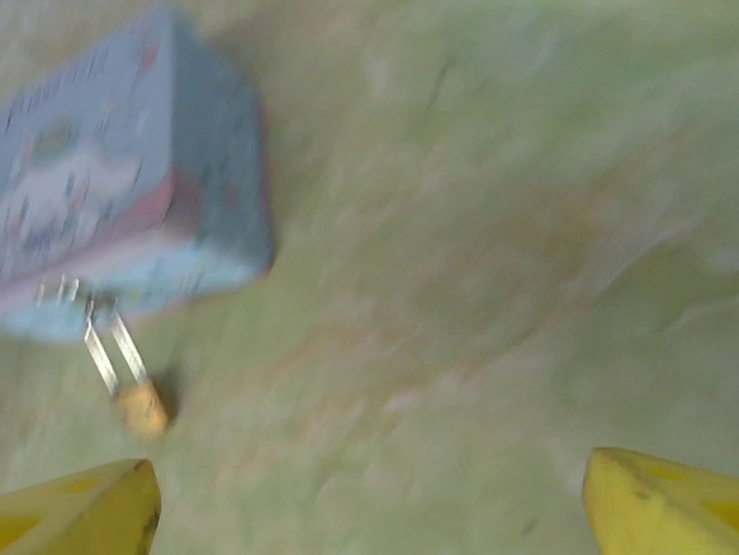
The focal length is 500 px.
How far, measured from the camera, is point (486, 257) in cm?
21.5

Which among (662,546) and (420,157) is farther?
(420,157)

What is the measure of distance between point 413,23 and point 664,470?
0.25m

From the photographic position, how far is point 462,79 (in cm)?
24.6

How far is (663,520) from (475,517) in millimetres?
130

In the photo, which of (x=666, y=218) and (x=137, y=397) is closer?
(x=666, y=218)

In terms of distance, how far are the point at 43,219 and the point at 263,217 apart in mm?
105

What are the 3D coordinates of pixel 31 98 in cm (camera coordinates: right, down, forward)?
(-18.9, -10.0, 27.1)

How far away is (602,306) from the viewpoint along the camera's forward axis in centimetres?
19.0

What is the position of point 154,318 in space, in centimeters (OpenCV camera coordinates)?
(-12.8, 2.5, 29.0)

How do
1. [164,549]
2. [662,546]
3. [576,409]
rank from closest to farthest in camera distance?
[662,546] → [576,409] → [164,549]

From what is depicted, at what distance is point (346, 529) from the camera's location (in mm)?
207

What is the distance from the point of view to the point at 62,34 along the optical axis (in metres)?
0.44

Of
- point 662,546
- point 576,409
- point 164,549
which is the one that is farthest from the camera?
point 164,549

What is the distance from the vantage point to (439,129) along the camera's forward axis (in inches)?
9.57

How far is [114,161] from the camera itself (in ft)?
0.73

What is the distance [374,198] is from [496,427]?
0.400 feet

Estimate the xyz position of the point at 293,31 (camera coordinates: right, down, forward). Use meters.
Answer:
(-0.048, -0.154, 0.308)

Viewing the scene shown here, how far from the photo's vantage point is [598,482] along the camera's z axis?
0.295ft

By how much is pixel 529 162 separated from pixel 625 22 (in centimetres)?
7.5

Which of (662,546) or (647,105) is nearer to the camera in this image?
(662,546)

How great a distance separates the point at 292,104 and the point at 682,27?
0.19m

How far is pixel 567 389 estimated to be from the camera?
18.7cm
